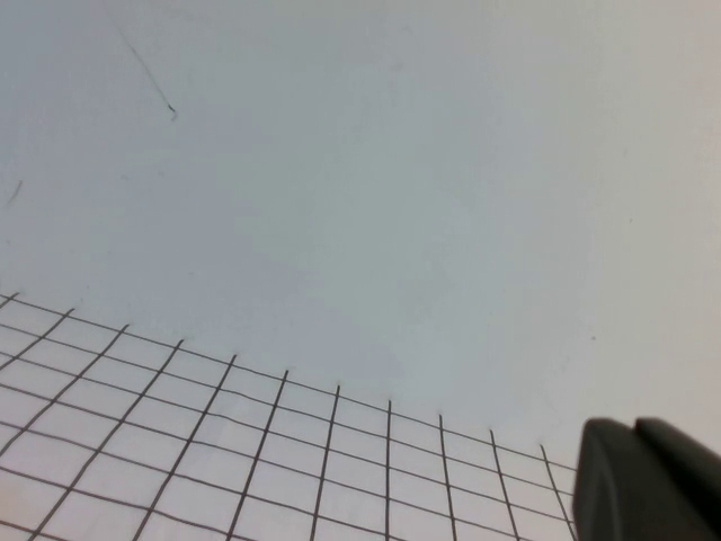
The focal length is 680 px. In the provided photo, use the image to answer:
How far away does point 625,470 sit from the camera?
0.09m

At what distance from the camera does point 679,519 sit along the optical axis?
0.08 meters
